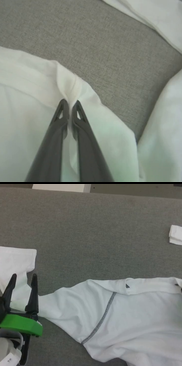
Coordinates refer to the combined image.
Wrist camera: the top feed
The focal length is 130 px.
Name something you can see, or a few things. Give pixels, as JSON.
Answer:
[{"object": "garment", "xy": [69, 83]}]

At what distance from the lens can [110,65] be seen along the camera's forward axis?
5.22 inches

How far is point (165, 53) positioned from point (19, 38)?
6.15 inches

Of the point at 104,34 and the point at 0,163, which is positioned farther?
the point at 104,34

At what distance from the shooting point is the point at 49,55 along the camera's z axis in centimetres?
11.7

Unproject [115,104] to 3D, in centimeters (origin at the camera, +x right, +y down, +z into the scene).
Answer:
(2.2, 1.3, 12.6)

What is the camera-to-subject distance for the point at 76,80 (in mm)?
112

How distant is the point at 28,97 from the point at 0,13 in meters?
0.092

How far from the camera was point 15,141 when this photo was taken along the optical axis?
0.099 m

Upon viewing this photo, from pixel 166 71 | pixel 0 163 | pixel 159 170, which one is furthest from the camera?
pixel 166 71

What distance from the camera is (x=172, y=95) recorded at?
0.134m

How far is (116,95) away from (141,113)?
0.029 m

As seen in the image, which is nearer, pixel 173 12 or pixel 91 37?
pixel 91 37

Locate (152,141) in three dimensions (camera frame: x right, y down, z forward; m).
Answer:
(0.054, 0.045, 0.124)

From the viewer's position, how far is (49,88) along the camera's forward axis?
4.42 inches

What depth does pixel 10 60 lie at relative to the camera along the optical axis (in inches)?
4.12

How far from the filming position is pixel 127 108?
129 millimetres

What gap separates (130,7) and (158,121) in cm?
12.5
